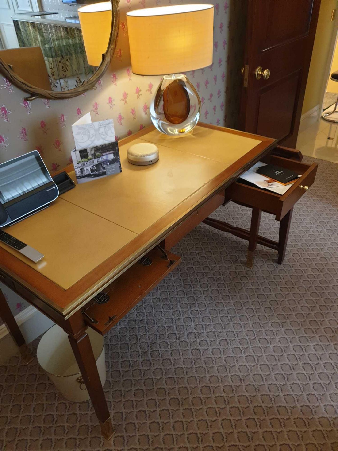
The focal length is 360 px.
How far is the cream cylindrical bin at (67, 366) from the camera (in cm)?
143.0
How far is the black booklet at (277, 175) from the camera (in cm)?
164.8
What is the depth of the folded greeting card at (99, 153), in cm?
134.4
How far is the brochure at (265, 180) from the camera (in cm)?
159.5
